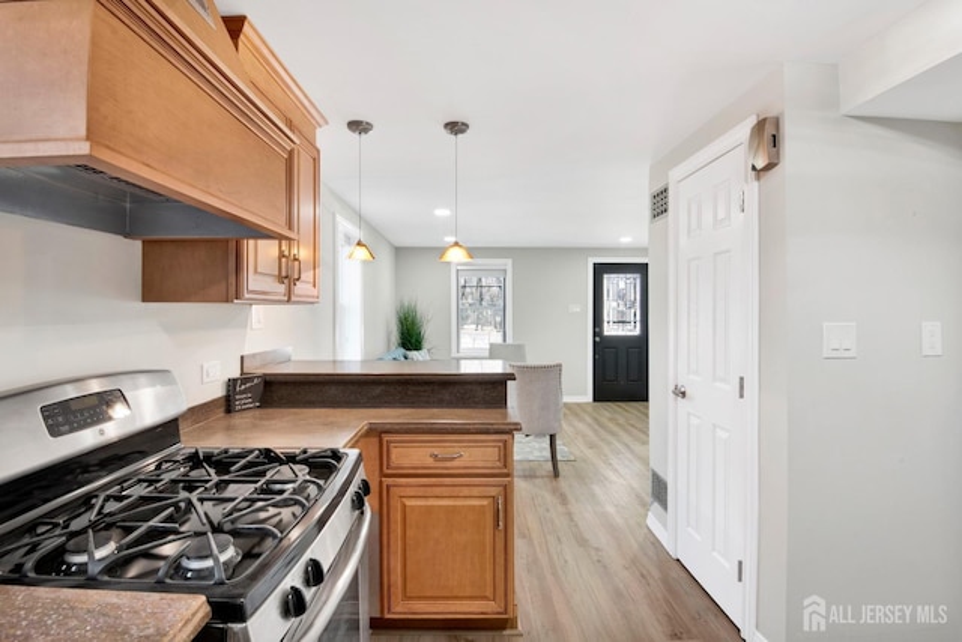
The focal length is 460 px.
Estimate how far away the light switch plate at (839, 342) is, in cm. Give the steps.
Endpoints: (839, 322), (839, 359)
Actual size ≈ 13.3 cm
Apparent size = 359 - 322 = 37 px
Distance from the camera = focal length * actual size / apparent size = 460 * 13.3 / 37 = 165.4 cm
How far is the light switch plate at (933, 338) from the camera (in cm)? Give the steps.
Endpoints: (931, 321), (932, 356)
Actual size ≈ 13.0 cm
Apparent size = sqrt((932 - 931)^2 + (356 - 321)^2) = 35 px
Distance from the camera = focal length * actual size / apparent size = 460 * 13.0 / 35 = 170.9 cm
